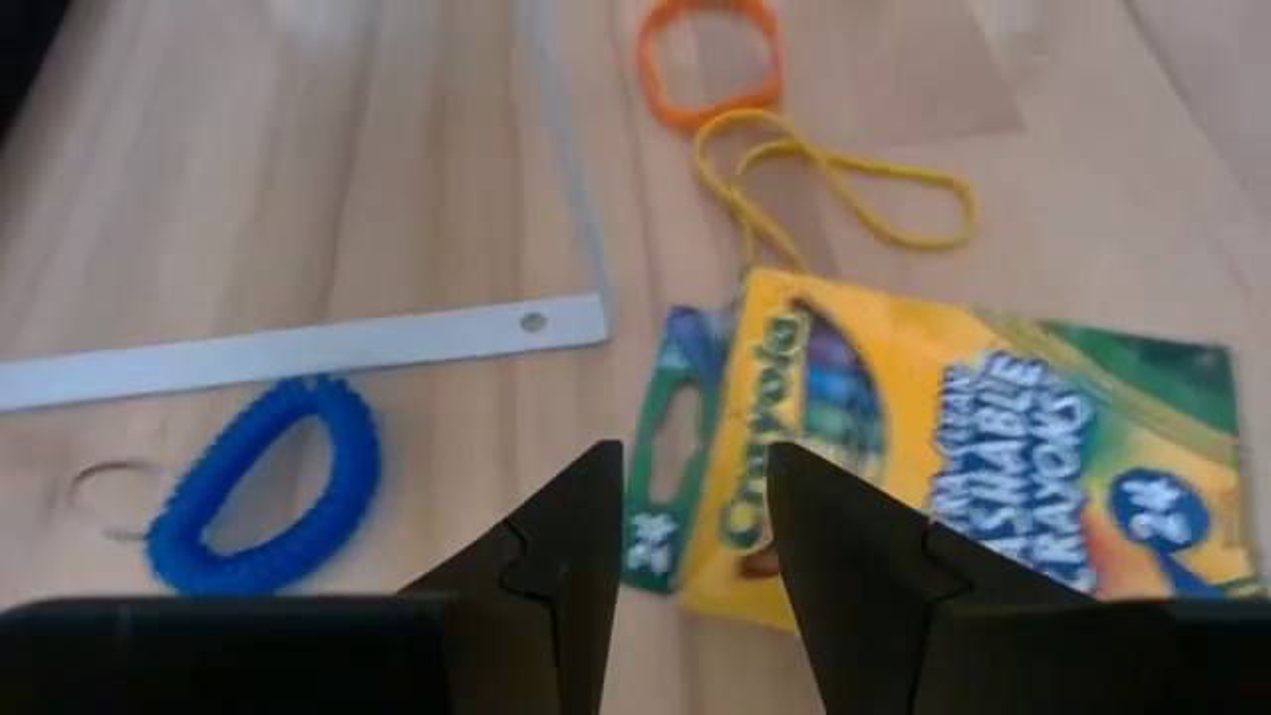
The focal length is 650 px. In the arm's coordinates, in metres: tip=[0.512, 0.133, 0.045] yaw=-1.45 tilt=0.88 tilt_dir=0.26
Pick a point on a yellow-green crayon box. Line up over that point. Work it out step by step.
Yellow-green crayon box: at (954, 467)
Where the gripper would land: (708, 502)
Error right in the image ~ 0.049 m
Error up in the image ~ 0.007 m
Image right, in the arm's axes = (cos(yaw), sin(yaw)) = (cos(-1.45), sin(-1.45)) = (0.121, -0.993)
Image up, in the arm's axes = (-sin(yaw), cos(yaw)) = (0.993, 0.121)
Move = error right * image right + error up * image up = 0.049 * (0.121, -0.993) + 0.007 * (0.993, 0.121) = (0.013, -0.048) m
New position = tip + move = (0.512, 0.133) + (0.013, -0.048) = (0.525, 0.085) m
Length of the move = sqrt(0.013**2 + (-0.048)**2) = 0.050 m
Lined up before moving (within 0.02 m)? 0.050 >= 0.02, so no
